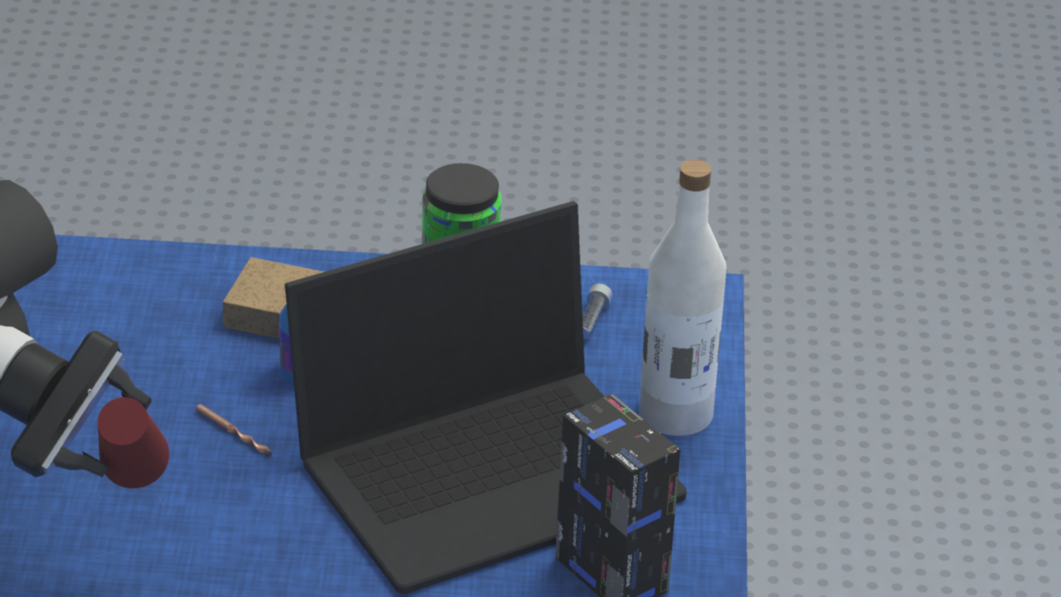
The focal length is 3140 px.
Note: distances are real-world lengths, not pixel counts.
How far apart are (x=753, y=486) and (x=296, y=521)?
5.302 feet

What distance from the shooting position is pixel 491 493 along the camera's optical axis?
10.083ft

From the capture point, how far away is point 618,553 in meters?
2.919

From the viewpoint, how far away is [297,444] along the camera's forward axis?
314.2cm

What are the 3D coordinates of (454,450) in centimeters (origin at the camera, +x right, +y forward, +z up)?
(-7.5, 312.4, -15.1)

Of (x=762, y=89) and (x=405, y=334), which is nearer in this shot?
(x=405, y=334)

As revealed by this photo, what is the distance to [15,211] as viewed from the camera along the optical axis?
287.4 centimetres

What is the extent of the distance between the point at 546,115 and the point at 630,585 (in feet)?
8.073

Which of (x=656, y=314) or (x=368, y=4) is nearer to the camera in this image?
(x=656, y=314)

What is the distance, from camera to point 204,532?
3030 millimetres

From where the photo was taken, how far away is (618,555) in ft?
9.579

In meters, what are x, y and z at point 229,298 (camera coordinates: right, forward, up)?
(-0.314, 3.276, 0.000)

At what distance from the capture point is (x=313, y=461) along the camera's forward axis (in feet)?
10.180

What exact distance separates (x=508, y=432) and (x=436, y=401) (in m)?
0.079

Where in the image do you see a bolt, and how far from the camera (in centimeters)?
(595, 306), 331.3 centimeters

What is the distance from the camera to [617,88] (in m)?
5.407

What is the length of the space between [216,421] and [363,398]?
15.9 cm

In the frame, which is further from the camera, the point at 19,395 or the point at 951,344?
the point at 951,344
